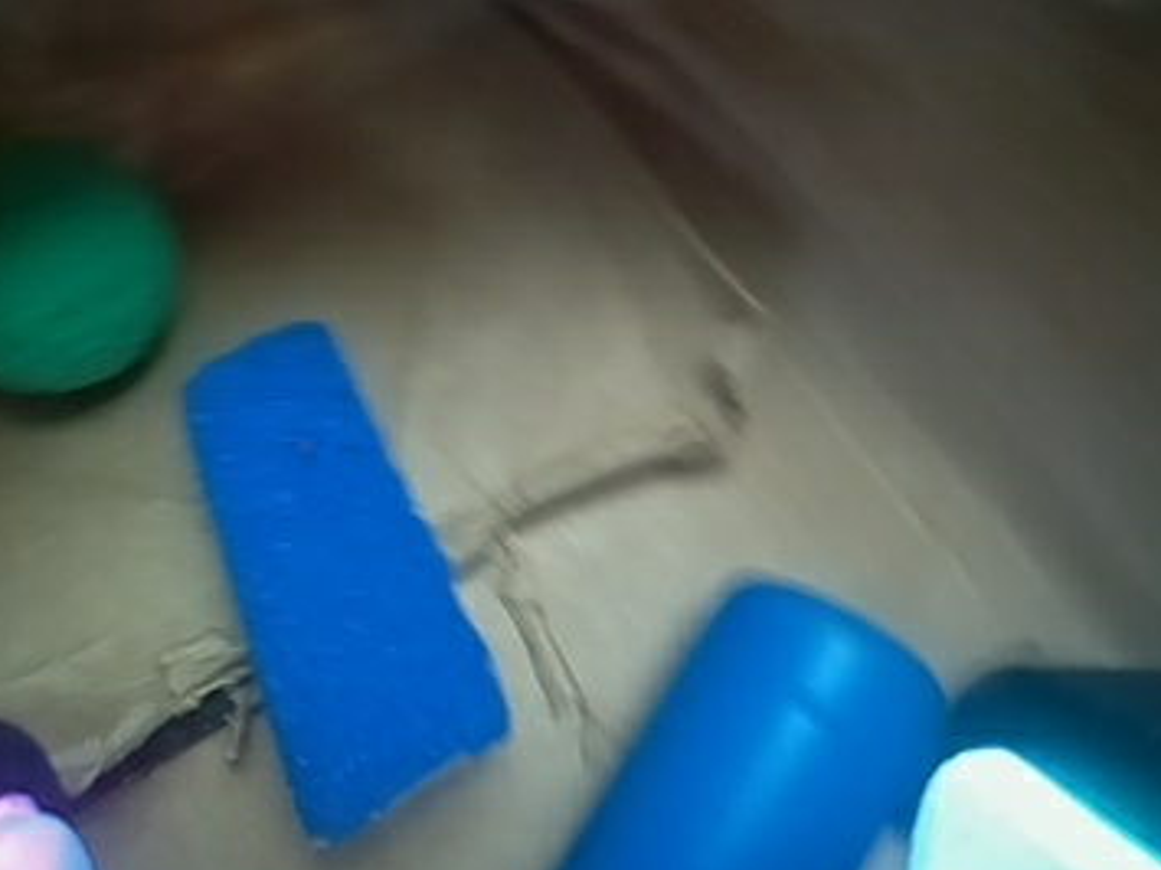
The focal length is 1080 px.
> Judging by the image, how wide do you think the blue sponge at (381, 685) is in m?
0.027
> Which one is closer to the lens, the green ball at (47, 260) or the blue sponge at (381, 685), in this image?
blue sponge
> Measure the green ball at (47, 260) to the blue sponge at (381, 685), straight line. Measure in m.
0.077
